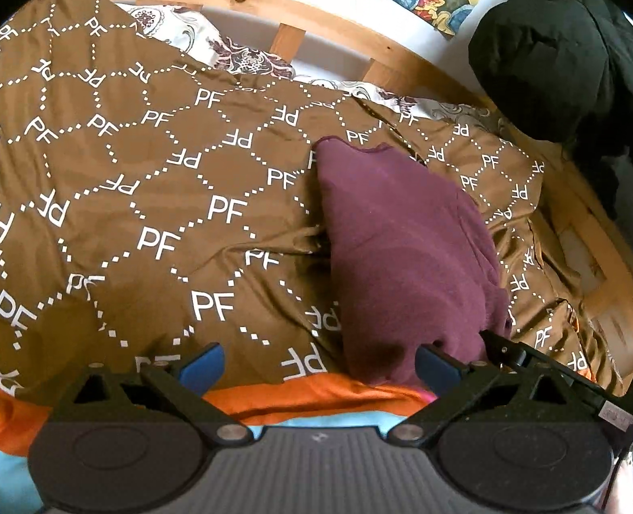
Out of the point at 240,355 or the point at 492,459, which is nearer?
the point at 492,459

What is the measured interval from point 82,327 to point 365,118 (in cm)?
41.6

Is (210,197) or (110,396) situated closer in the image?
(110,396)

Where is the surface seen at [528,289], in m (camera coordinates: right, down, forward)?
(0.291, 0.041, 0.332)

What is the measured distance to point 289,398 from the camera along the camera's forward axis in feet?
0.525

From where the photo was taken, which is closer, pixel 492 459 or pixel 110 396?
pixel 492 459

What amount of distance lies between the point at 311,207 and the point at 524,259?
0.329 meters

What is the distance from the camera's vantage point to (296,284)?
0.788ft

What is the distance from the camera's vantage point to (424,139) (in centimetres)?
42.3

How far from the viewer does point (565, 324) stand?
0.285 metres

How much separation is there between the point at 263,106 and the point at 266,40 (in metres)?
0.221

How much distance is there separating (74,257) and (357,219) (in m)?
0.225

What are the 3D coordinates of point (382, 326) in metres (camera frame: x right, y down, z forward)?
(0.041, 0.043, 0.179)

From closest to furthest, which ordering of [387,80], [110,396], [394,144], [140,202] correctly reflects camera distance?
[110,396] → [140,202] → [394,144] → [387,80]

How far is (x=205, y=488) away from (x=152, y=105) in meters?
0.361

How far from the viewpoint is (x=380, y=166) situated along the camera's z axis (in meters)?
0.339

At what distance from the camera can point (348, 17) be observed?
407 mm

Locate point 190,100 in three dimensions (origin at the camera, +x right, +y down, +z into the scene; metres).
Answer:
(-0.150, -0.188, 0.299)

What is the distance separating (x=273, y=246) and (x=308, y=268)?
0.115 feet

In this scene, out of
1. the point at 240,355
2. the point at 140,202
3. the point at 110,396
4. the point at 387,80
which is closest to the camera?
the point at 110,396

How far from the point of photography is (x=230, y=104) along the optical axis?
1.035 ft

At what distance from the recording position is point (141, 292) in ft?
0.575

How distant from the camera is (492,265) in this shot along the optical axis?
0.920 feet
